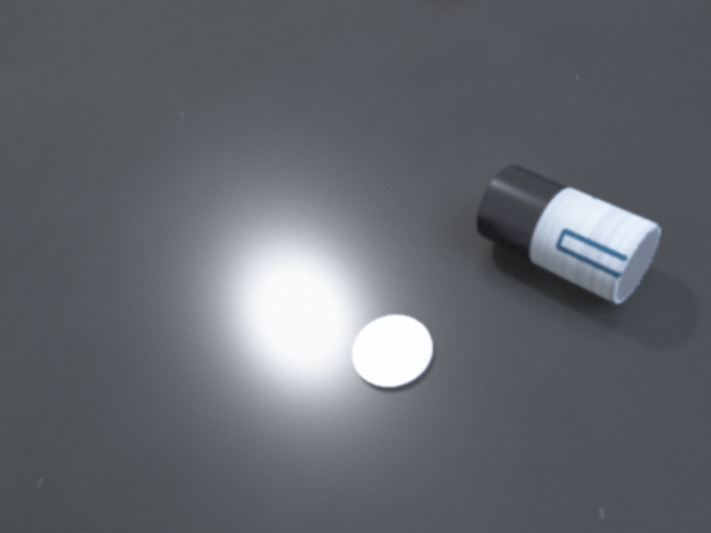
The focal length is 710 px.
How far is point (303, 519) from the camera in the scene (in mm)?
201

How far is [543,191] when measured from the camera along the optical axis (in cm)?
21.8

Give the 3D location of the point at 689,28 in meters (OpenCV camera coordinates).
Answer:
(0.133, -0.094, 0.284)

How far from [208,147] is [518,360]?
0.168m

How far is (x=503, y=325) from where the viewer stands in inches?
8.79

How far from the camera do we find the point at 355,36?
1.090 feet

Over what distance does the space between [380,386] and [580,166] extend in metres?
0.109

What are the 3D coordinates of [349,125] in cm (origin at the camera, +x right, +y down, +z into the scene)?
(-0.3, -5.8, 29.7)

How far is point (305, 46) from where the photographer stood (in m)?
0.337

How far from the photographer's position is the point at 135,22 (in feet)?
1.264

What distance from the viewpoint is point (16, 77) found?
380 mm

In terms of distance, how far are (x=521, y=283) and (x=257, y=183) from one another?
0.117m

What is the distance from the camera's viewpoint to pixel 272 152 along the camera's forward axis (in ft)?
0.977

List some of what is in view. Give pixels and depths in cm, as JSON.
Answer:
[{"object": "battery", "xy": [568, 232], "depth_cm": 21.0}, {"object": "coin", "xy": [393, 352], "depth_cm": 22.5}]
